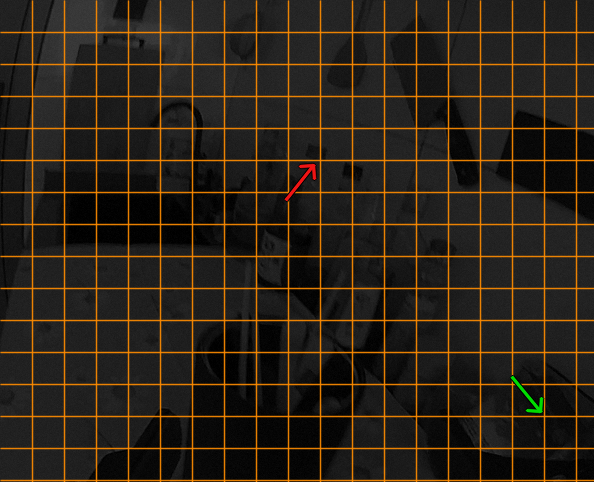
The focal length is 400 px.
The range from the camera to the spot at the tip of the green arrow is 32.4 cm.
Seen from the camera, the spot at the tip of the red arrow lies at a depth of 66.8 cm.
